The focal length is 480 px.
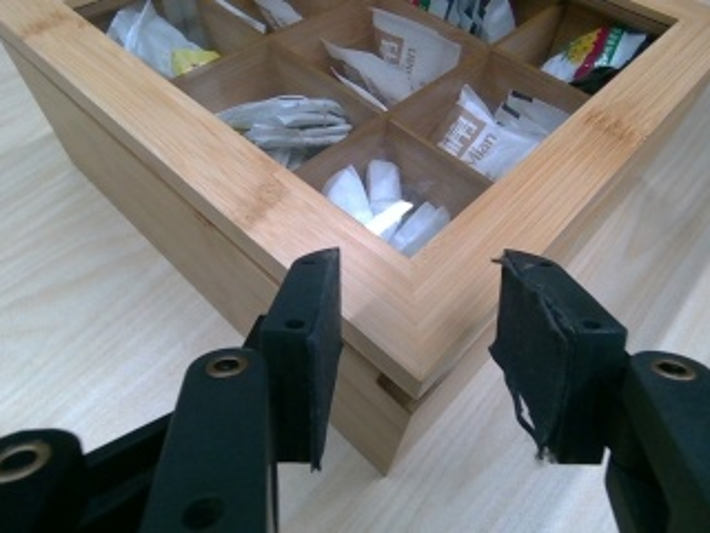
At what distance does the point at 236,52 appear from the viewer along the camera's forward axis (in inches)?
7.98

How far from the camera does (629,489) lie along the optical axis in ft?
0.219

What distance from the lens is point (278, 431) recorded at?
76 mm

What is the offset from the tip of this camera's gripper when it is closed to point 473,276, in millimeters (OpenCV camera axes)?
(14, -5, 7)

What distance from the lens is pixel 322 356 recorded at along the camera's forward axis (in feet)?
0.260

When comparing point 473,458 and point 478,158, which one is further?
point 478,158

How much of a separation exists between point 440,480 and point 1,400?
17.1cm

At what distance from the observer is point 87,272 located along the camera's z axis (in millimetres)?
227

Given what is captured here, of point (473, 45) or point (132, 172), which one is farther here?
point (473, 45)

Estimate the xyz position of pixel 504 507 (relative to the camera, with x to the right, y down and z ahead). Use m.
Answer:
(0.055, 0.088, 0.173)

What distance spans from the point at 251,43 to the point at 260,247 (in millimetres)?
124

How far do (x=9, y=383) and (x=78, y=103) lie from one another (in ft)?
0.370

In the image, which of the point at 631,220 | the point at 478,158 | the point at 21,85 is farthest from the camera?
the point at 21,85

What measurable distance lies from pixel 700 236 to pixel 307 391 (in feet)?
0.871

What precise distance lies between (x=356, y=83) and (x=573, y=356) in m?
0.191

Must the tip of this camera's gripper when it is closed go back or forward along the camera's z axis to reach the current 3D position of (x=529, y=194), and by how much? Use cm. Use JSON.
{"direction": "forward", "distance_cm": 2.4}

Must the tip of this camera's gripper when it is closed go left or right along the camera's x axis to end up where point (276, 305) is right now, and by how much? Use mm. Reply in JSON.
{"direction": "left", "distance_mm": 29}

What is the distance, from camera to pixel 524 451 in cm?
18.5

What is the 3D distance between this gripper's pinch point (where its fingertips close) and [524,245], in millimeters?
35

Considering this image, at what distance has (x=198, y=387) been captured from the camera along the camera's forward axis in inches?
2.66

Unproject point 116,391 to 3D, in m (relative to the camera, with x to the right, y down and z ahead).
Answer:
(-0.094, 0.050, 0.196)

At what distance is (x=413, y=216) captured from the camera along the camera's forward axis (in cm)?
18.5

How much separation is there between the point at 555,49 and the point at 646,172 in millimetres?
94

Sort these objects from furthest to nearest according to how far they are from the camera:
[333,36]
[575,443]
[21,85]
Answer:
[21,85] → [333,36] → [575,443]

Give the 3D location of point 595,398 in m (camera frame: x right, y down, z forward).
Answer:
(0.037, 0.020, 0.072)

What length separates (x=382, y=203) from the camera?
0.175 m

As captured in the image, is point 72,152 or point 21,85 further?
point 21,85
